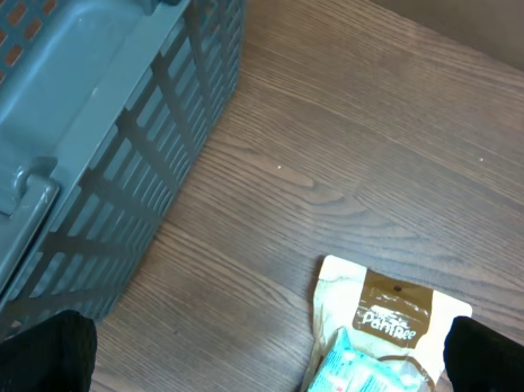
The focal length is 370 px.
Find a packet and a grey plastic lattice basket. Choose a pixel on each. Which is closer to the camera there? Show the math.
Packet: pixel (383, 317), depth ≈ 35.0 cm
Grey plastic lattice basket: pixel (68, 94), depth ≈ 42.0 cm
Depths: 35.0 < 42.0
Closer: packet
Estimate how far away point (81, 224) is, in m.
0.20
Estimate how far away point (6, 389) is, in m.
0.07
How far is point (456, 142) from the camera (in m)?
0.44
